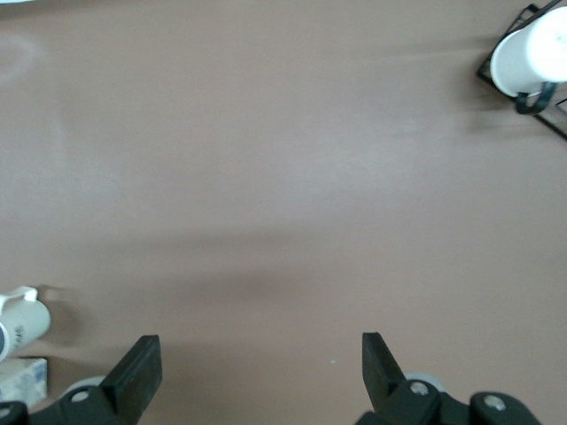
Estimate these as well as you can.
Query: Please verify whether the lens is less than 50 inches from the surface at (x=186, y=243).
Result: yes
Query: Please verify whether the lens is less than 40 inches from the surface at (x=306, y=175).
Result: yes
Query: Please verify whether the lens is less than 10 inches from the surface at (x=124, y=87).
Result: no
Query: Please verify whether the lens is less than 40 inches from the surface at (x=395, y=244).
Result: yes
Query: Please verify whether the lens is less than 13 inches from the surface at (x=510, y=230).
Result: no
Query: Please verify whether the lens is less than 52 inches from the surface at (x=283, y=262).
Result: yes
